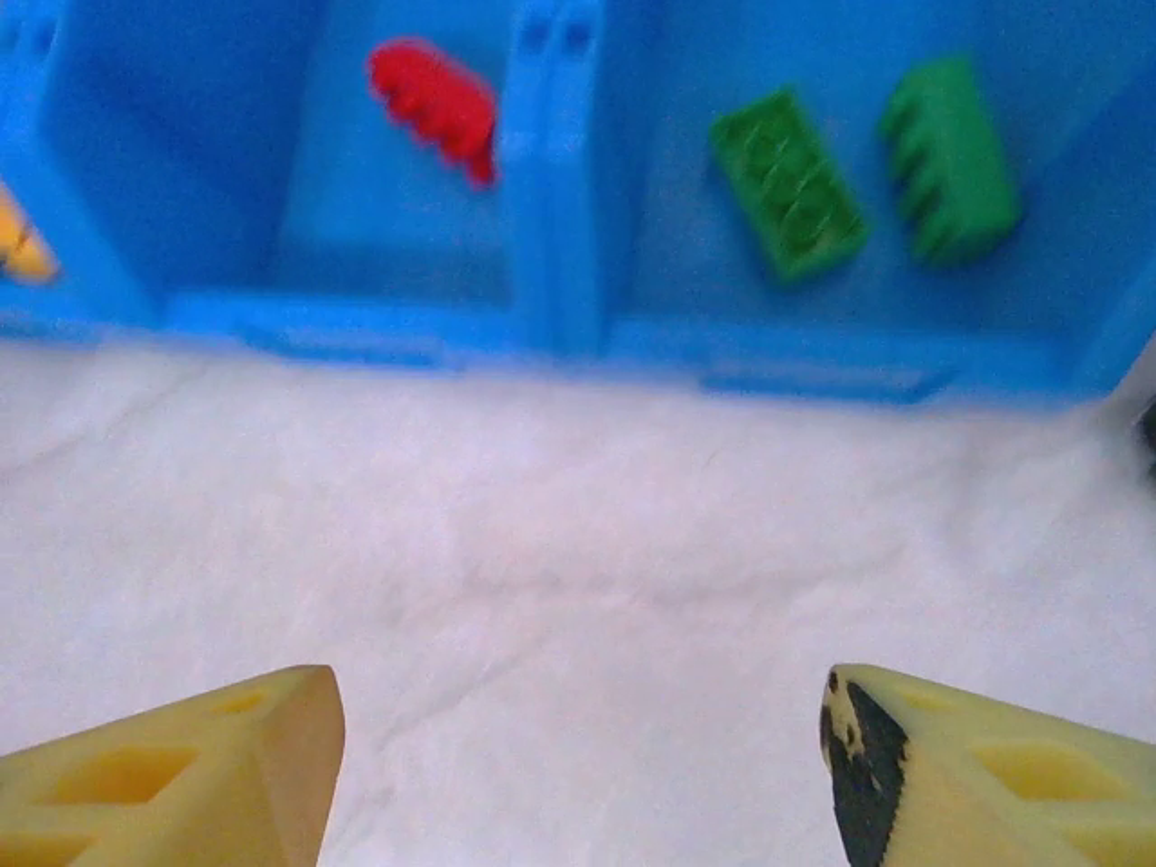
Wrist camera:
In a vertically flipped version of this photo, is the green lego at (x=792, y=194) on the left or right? right
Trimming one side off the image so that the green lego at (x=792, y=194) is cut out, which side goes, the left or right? right
